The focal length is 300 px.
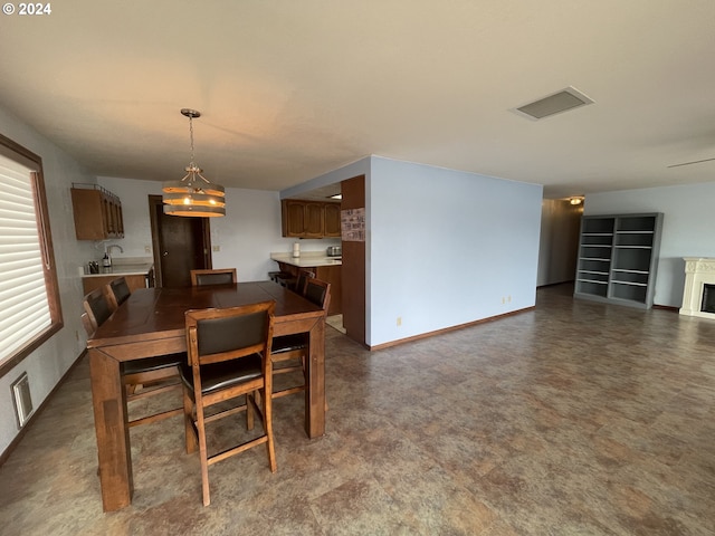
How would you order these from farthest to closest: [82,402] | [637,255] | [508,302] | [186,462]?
1. [637,255]
2. [508,302]
3. [82,402]
4. [186,462]

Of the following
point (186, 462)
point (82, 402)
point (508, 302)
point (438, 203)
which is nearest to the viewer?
point (186, 462)

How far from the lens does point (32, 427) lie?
7.07 feet

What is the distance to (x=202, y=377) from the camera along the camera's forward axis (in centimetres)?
166

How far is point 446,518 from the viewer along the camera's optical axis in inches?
59.0

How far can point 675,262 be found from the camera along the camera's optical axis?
5.48m

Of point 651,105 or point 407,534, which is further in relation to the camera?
point 651,105

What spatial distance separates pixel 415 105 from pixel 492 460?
2386mm

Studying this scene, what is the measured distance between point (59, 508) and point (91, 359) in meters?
0.86

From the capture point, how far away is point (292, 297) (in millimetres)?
2441

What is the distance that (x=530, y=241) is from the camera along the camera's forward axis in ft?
17.3

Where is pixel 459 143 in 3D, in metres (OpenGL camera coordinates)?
(1.00, 1.22, -2.91)

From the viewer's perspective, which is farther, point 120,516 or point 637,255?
point 637,255

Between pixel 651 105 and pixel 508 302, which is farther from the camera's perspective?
pixel 508 302

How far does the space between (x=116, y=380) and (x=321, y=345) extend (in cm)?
110

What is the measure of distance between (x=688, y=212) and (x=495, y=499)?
6681 mm

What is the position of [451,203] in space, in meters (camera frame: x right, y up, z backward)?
(1.30, 0.89, -4.12)

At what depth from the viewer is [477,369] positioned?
10.4 feet

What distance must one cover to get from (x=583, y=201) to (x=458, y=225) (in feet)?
16.6

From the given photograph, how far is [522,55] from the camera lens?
4.84 feet

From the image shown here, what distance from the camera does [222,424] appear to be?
2.23 m

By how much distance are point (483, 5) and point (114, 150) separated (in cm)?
364

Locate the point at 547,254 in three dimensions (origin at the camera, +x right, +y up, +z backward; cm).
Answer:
(493, 36, -771)
